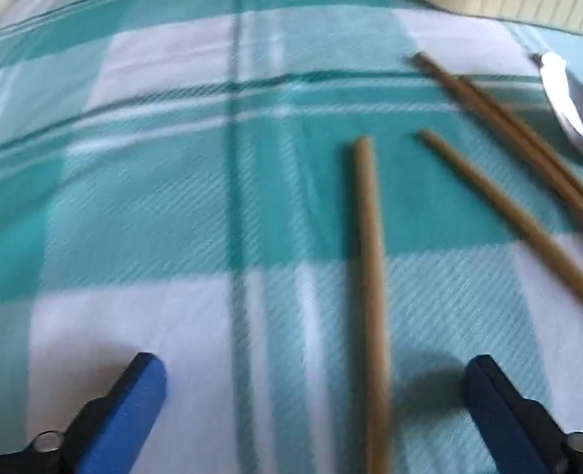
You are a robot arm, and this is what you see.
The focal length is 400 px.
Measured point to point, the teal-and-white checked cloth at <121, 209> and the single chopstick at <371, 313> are 10.2 cm apart.
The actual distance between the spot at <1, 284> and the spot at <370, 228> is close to 14.9 cm.
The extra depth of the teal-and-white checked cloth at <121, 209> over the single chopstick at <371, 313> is 2.6 cm.
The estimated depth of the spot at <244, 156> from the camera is 15.7 cm.
